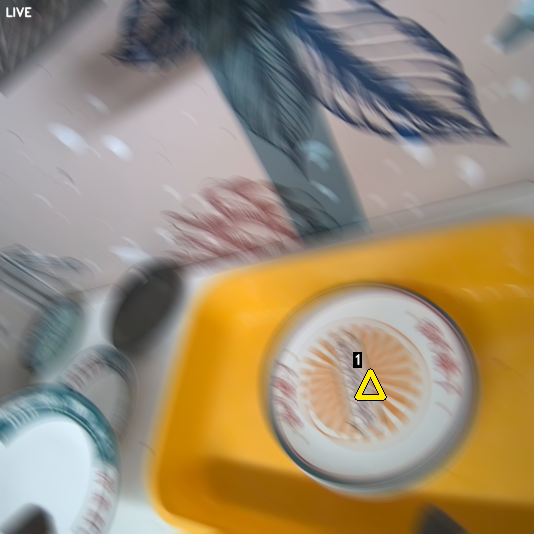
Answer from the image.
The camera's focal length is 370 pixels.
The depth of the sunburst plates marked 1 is 32.7 centimetres.
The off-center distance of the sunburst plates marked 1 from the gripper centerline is 12.3 centimetres to the right.
